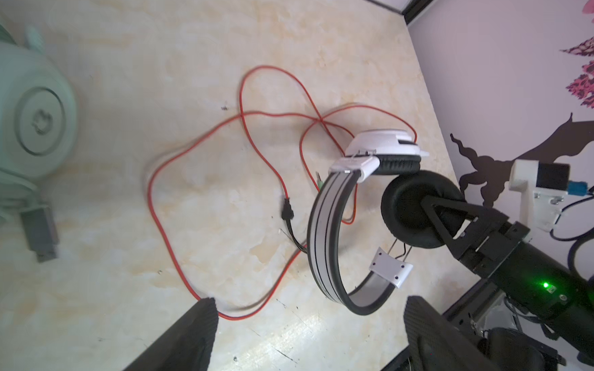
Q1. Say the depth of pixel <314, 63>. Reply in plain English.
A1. Pixel <314, 63> has a depth from the camera of 428 millimeters.

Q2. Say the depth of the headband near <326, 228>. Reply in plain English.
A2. The headband near <326, 228> has a depth from the camera of 200 millimeters.

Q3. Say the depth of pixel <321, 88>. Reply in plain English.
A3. Pixel <321, 88> has a depth from the camera of 423 millimeters.

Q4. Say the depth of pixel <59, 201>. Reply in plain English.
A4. Pixel <59, 201> has a depth from the camera of 229 millimeters.

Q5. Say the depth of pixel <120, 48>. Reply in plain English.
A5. Pixel <120, 48> has a depth from the camera of 281 millimeters.

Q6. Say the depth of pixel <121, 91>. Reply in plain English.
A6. Pixel <121, 91> has a depth from the camera of 272 millimeters.

